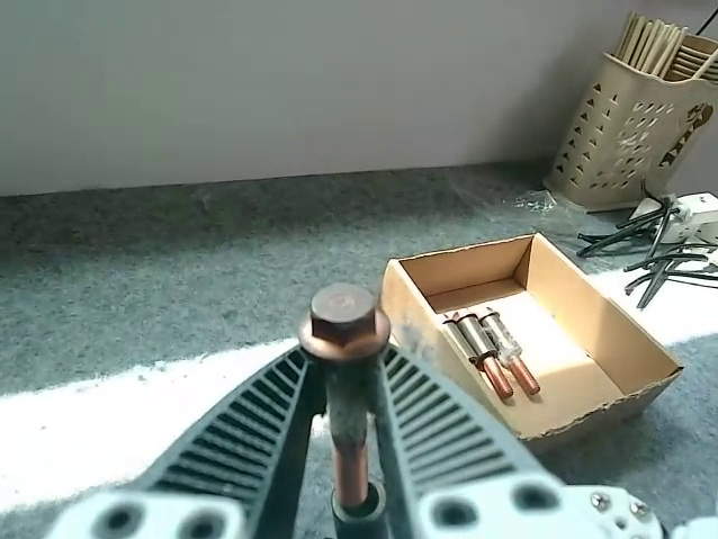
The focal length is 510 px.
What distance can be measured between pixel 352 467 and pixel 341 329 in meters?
0.043

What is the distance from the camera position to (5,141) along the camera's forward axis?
0.395 m

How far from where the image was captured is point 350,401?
118mm

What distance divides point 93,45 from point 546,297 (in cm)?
40.5

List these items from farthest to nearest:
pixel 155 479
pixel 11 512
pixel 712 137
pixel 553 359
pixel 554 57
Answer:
pixel 712 137, pixel 554 57, pixel 553 359, pixel 11 512, pixel 155 479

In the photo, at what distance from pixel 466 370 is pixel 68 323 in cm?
25.9

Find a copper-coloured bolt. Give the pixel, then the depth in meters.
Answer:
[342,328], 0.113 meters

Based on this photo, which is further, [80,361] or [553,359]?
[553,359]

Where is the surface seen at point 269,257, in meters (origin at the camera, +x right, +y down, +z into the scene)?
(-0.074, -0.010, 0.422)

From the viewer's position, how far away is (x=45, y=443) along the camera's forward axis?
0.899ft

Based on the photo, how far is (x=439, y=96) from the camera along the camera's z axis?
20.99 inches

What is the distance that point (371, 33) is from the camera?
0.457 metres

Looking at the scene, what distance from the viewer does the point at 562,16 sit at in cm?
52.4

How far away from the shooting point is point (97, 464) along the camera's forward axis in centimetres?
27.1

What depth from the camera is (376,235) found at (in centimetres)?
47.3

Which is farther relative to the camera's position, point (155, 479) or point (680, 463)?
point (680, 463)

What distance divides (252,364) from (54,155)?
250mm

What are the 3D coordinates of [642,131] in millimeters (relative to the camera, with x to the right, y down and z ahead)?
(285, -139, 514)
